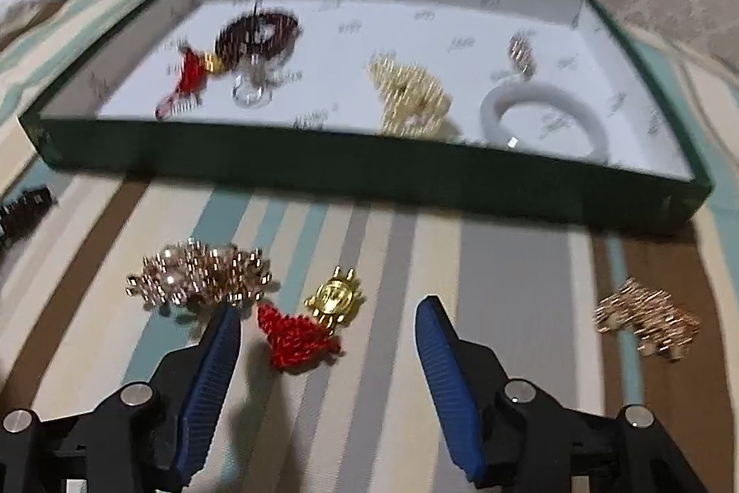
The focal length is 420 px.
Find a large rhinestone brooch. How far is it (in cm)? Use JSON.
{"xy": [201, 283], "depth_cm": 13.6}
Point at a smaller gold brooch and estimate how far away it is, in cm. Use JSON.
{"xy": [647, 322], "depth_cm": 12.0}
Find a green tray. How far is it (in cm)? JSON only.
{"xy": [353, 176], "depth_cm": 16.0}
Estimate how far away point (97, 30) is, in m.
0.321
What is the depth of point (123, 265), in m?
0.155
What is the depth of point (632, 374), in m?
0.111
